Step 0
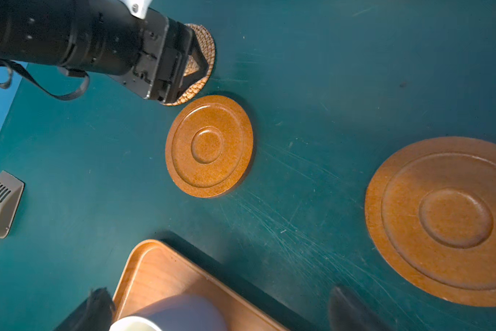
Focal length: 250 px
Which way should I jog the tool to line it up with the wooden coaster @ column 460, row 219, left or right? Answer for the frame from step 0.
right
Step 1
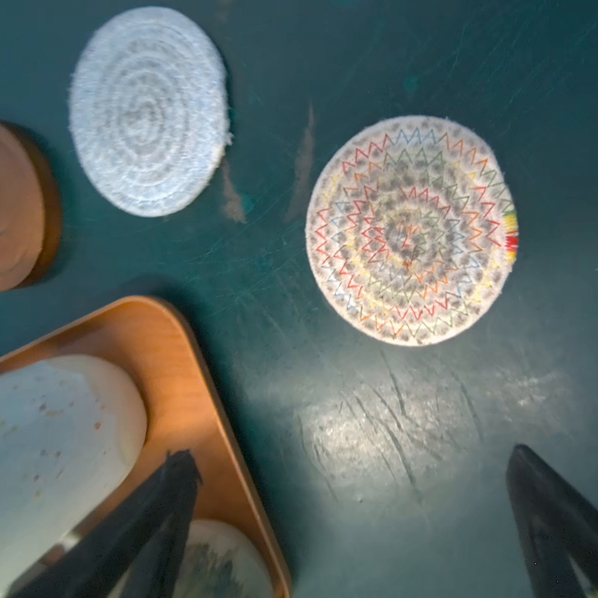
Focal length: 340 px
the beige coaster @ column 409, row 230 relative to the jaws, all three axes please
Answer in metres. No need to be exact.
0.04 to the right / 0.03 up / 0.10 forward
